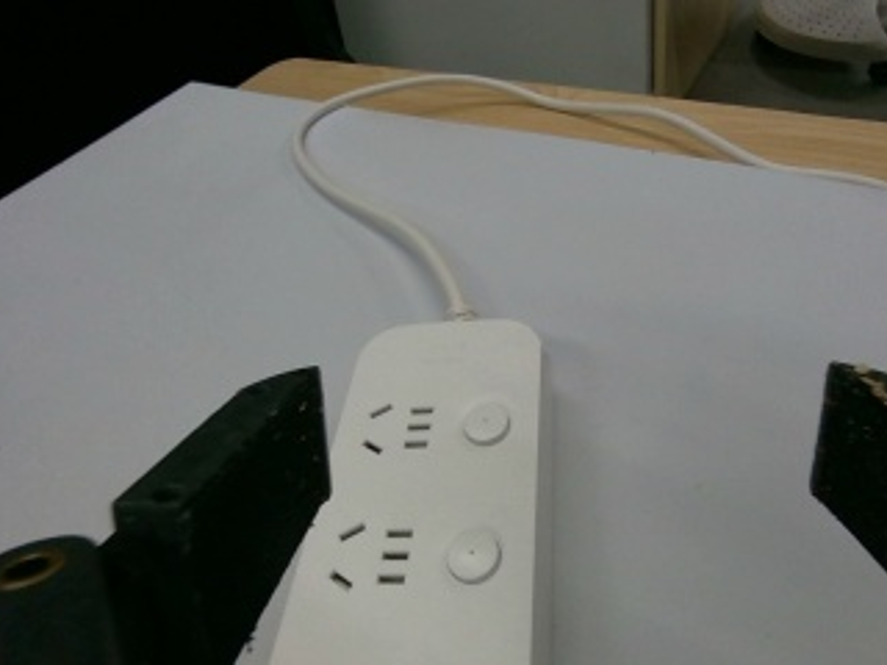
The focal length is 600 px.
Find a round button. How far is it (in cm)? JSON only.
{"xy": [475, 550], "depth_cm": 15.7}
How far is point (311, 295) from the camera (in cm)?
28.4
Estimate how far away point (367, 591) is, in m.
0.15
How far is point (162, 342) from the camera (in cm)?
27.8
